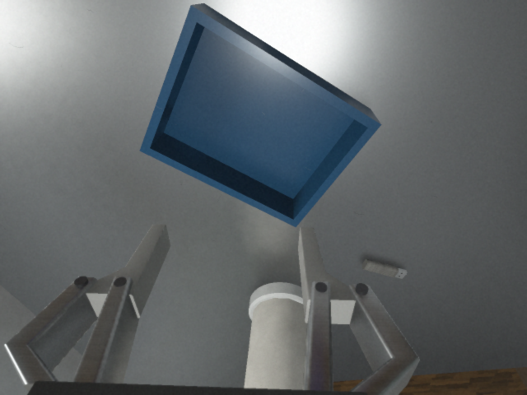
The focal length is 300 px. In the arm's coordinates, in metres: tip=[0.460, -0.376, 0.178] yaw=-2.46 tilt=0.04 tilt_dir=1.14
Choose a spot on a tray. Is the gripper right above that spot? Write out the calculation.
Tray: at (253, 119)
Where the gripper would land: (258, 124)
Error right in the image ≈ -0.005 m
Error up in the image ≈ 0.004 m
Image right, in the arm's axes = (cos(yaw), sin(yaw)) = (cos(-2.46), sin(-2.46)) = (-0.777, -0.630)
Image up, in the arm's axes = (-sin(yaw), cos(yaw)) = (0.630, -0.777)
Move = error right × image right + error up × image up = -0.005 × (-0.777, -0.630) + 0.004 × (0.630, -0.777) = (0.006, 0.000) m
New position = tip + move = (0.460, -0.376) + (0.006, 0.000) = (0.466, -0.376) m
Length of the move = √(0.006² + 0.000²) = 0.006 m
Lined up (within 0.02 m)? 0.006 < 0.02, so yes
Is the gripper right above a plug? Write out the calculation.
Plug: at (384, 269)
Where the gripper would land: (258, 124)
Error right in the image ≈ 0.150 m
Error up in the image ≈ -0.174 m
Image right, in the arm's axes = (cos(yaw), sin(yaw)) = (cos(-2.46), sin(-2.46)) = (-0.777, -0.630)
Image up, in the arm's axes = (-sin(yaw), cos(yaw)) = (0.630, -0.777)
Move = error right × image right + error up × image up = 0.150 × (-0.777, -0.630) + (-0.174) × (0.630, -0.777) = (-0.226, 0.041) m
New position = tip + move = (0.460, -0.376) + (-0.226, 0.041) = (0.234, -0.335) m
Length of the move = √((-0.226)² + 0.041²) = 0.230 m
Lined up (within 0.02 m)? 0.230 ≥ 0.02, so no
